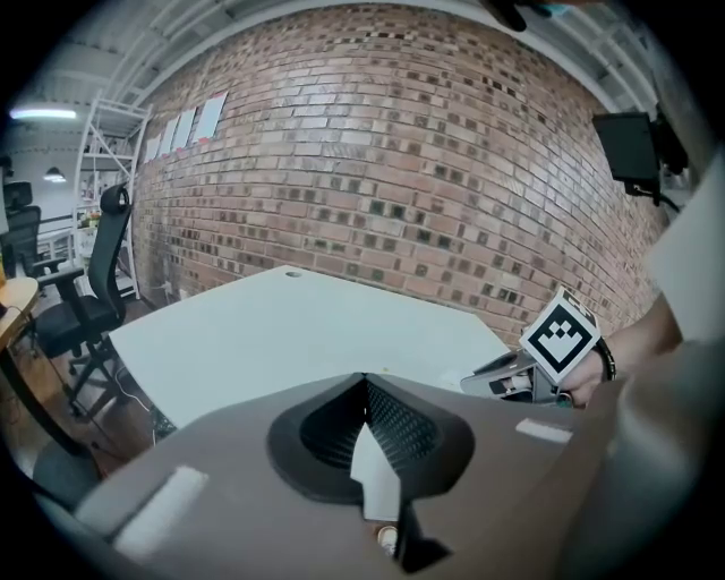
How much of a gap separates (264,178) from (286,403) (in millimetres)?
819

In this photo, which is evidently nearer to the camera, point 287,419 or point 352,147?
point 287,419

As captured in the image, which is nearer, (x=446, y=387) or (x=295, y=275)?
(x=446, y=387)

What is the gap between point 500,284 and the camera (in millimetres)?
575

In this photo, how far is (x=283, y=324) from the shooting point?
0.977 ft

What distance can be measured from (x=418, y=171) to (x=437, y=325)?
1.703 feet

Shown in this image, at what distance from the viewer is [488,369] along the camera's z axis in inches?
8.40

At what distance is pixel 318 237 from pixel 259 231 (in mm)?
279

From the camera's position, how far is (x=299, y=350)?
24.6cm

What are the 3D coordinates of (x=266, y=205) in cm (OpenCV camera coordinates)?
(-39.2, -34.7, 61.6)

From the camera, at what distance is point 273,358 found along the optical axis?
216 mm

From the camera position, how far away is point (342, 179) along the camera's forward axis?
55.4cm

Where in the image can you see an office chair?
[96, 284]

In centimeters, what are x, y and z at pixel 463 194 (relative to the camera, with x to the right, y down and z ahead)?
(36.8, -33.8, 50.8)

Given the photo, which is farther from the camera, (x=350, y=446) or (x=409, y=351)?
(x=409, y=351)

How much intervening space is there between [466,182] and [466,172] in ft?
0.13

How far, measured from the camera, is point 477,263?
56.9cm

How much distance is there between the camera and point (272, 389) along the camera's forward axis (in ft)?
0.56
